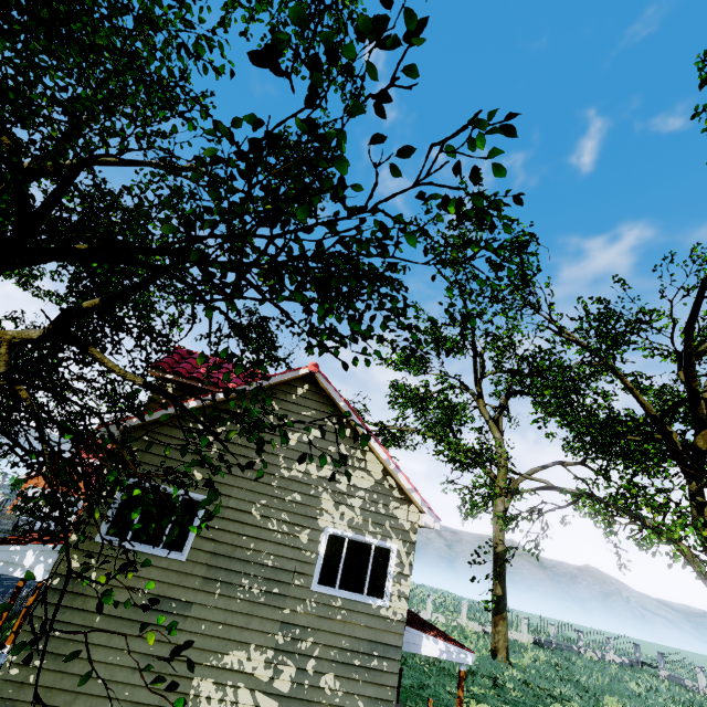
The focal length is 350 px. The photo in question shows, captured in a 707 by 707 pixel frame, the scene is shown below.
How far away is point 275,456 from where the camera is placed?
31.1 ft

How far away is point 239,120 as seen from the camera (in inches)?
92.8

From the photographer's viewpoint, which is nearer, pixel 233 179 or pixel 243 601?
pixel 233 179

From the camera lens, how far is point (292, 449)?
966 cm

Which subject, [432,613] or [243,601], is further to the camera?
[432,613]

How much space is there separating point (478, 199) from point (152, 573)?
972 cm

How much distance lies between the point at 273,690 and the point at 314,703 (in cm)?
95

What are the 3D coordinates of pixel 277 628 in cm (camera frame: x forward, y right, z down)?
(805, -172, 625)

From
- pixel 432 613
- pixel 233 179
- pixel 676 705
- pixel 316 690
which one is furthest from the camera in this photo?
pixel 432 613

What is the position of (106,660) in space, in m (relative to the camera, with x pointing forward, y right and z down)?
(7.16, -5.00, 6.21)

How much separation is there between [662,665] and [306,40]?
177 ft

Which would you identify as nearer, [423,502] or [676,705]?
[423,502]

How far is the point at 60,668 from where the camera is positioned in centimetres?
695

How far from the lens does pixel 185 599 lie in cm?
784

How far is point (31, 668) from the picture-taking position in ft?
22.5

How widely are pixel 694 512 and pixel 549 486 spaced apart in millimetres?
5120

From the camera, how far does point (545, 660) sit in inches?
1040

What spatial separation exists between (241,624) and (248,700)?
1.37 meters

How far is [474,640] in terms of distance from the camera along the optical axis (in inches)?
977

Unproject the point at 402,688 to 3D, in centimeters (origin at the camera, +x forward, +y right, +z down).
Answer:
(1541, 214, 1461)

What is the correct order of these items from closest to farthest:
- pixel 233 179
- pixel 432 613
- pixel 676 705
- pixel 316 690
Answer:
1. pixel 233 179
2. pixel 316 690
3. pixel 676 705
4. pixel 432 613

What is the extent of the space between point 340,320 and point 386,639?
858cm

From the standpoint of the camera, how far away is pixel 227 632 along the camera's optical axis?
307 inches
